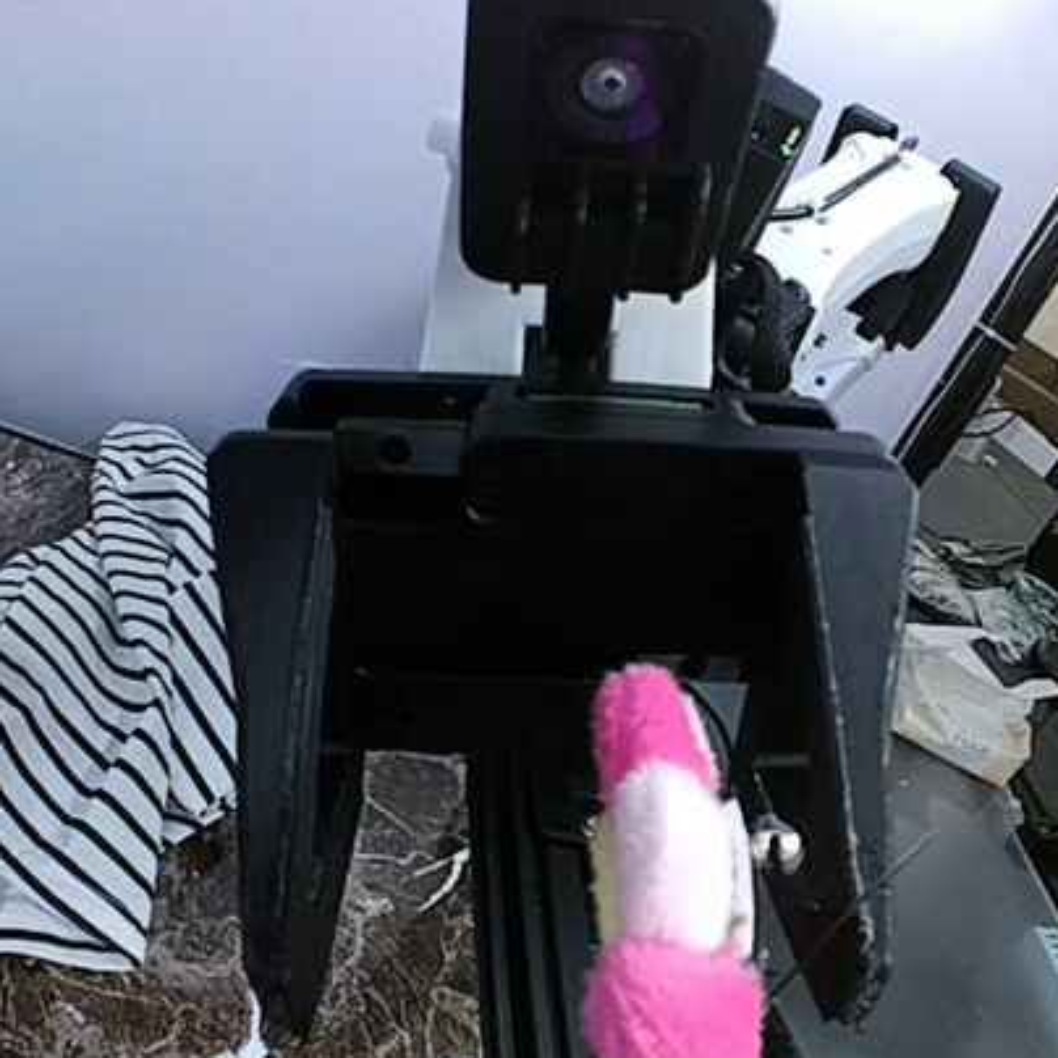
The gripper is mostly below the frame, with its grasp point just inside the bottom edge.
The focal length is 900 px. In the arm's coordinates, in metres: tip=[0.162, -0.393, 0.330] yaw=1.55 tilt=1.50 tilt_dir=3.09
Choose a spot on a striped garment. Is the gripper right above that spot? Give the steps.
Striped garment: at (82, 758)
Going straight down, the gripper lands: below the image
Error right in the image ≈ -0.191 m
Error up in the image ≈ 0.227 m
Image right, in the arm's axes = (cos(yaw), sin(yaw)) = (cos(1.55), sin(1.55)) = (0.021, 1.000)
Image up, in the arm's axes = (-sin(yaw), cos(yaw)) = (-1.000, 0.021)
Move = error right × image right + error up × image up = -0.191 × (0.021, 1.000) + 0.227 × (-1.000, 0.021) = (-0.231, -0.186) m
Target = tip + move = (0.162, -0.393) + (-0.231, -0.186) = (-0.069, -0.579) m
Distance to move = √((-0.231)² + (-0.186)²) = 0.297 m
Lined up (within 0.02 m)? 0.297 ≥ 0.02, so no
